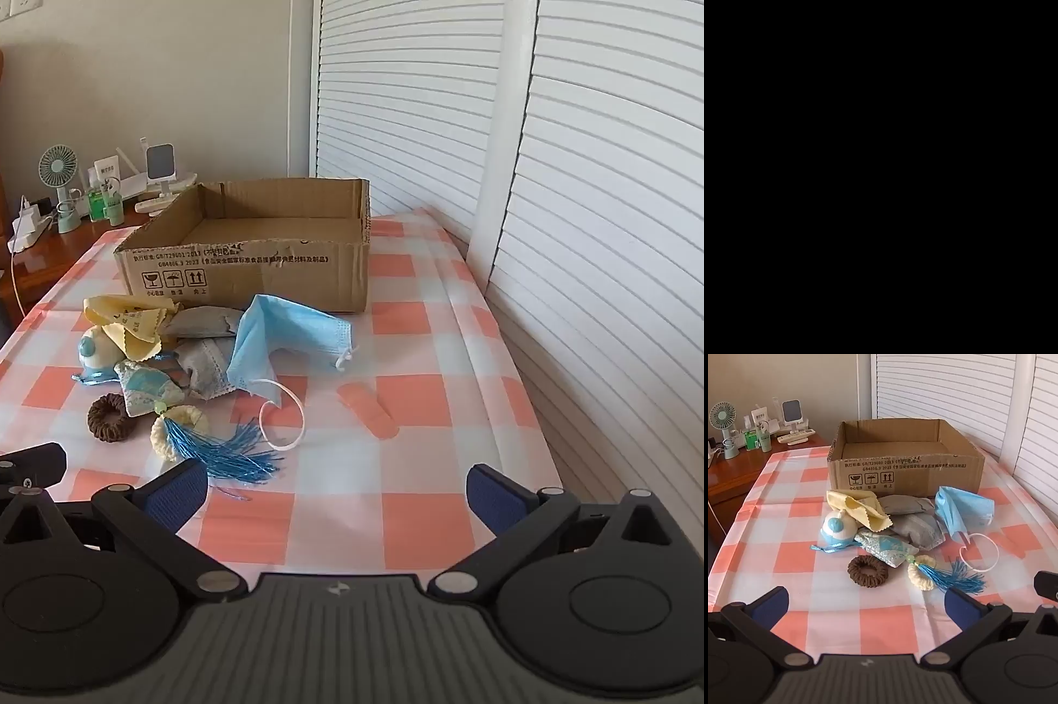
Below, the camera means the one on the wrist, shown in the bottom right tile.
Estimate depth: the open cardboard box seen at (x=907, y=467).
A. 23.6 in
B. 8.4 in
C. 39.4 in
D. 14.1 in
D.

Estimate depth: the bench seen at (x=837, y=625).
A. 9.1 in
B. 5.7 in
A.

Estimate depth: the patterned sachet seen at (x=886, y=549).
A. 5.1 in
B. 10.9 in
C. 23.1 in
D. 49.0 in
B.

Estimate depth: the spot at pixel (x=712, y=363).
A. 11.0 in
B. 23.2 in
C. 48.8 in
B.

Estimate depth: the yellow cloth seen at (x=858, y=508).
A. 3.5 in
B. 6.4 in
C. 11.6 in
C.

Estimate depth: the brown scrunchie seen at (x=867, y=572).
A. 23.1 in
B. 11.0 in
B.

